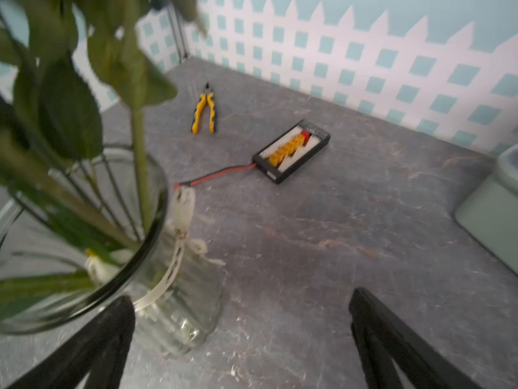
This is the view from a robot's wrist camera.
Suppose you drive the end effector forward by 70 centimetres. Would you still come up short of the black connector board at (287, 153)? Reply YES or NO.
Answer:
NO
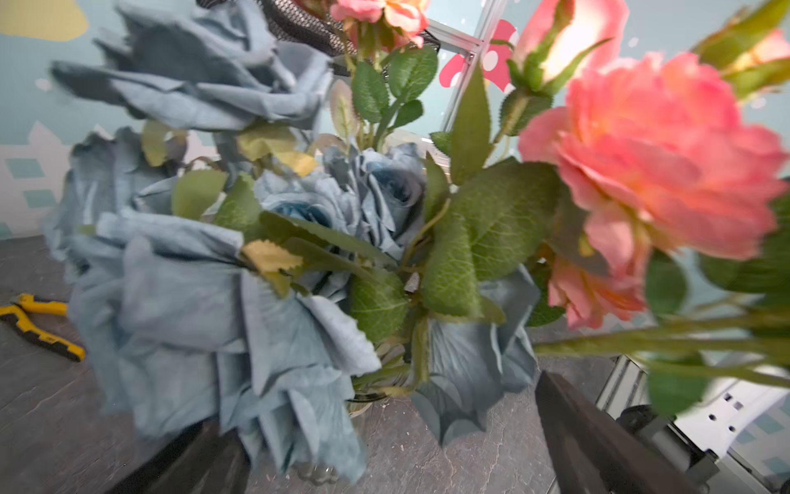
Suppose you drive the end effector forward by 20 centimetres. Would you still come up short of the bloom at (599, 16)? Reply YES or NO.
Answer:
NO
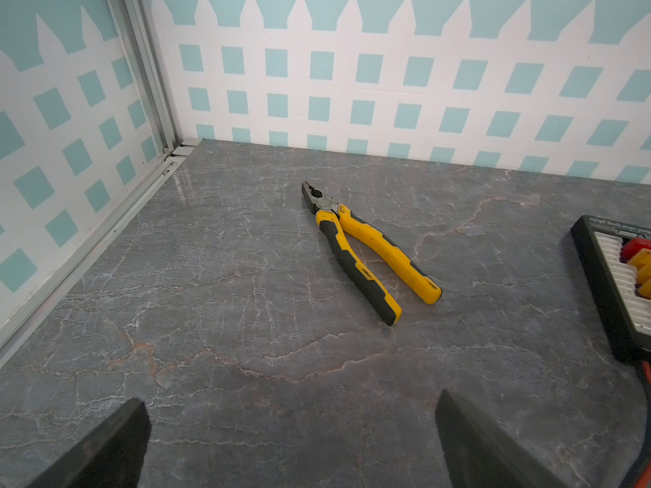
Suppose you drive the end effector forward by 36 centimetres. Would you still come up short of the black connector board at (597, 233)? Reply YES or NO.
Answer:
NO
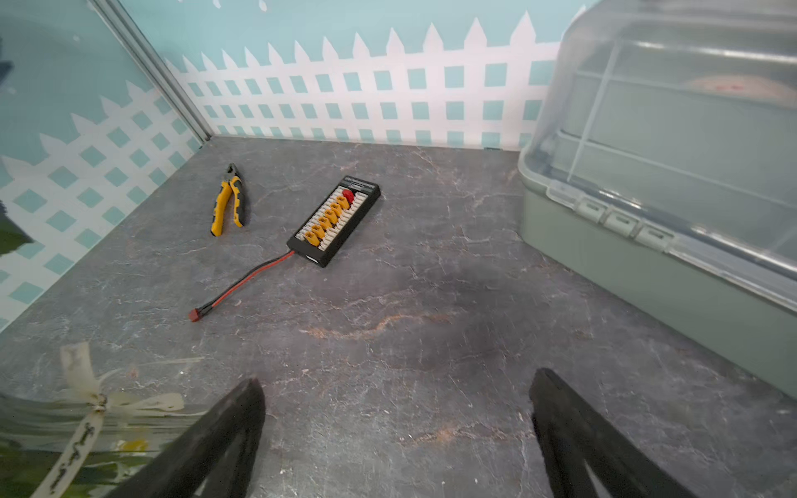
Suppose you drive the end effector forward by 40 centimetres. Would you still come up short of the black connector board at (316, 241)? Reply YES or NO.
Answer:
NO
